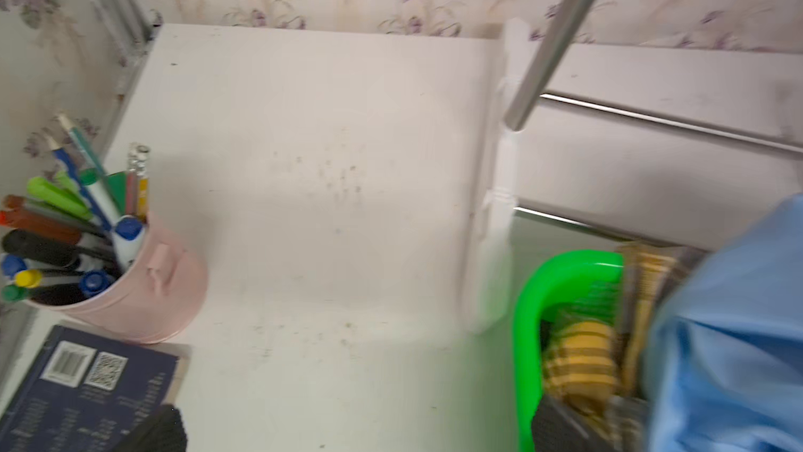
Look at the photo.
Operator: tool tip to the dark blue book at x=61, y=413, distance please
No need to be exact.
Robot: Around 0.32 m
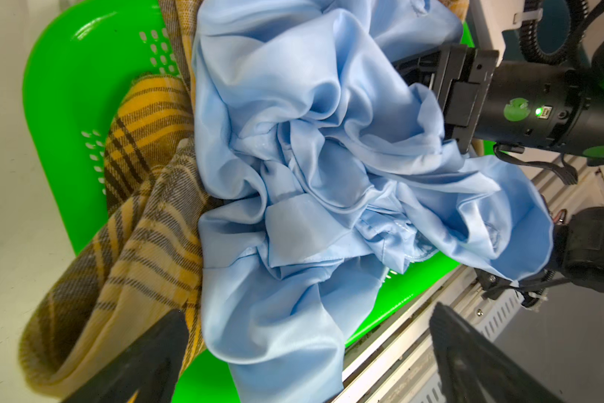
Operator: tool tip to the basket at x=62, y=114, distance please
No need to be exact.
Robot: Around 0.18 m
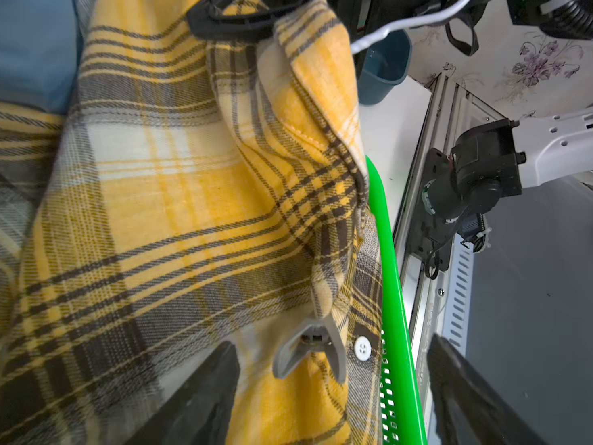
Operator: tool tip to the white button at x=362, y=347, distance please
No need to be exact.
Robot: Around 0.09 m
